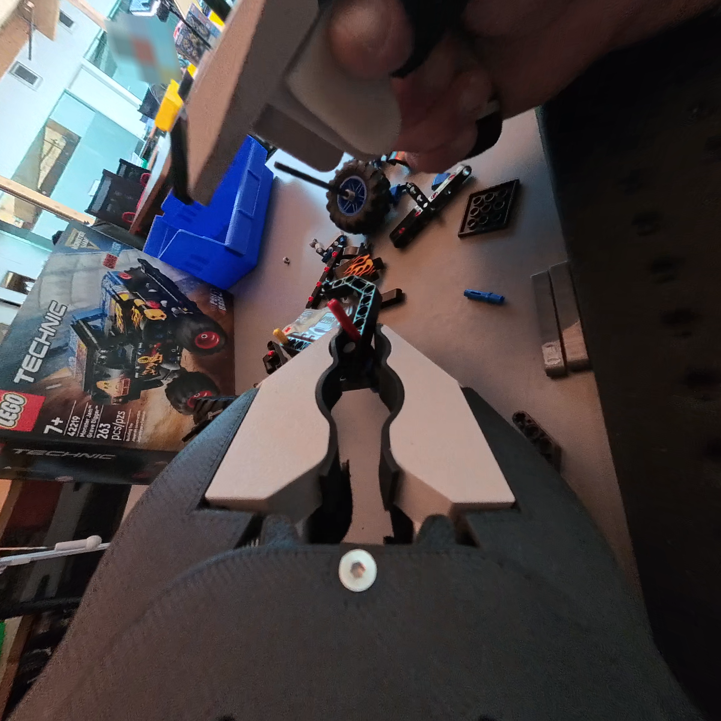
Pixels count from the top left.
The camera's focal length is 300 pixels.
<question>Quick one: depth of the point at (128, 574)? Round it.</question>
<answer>Roughly 5 centimeters.</answer>
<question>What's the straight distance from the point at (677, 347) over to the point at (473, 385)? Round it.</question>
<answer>Roughly 8 centimeters.</answer>
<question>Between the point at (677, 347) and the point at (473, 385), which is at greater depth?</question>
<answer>The point at (473, 385).</answer>
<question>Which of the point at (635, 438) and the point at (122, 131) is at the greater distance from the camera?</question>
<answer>The point at (122, 131).</answer>
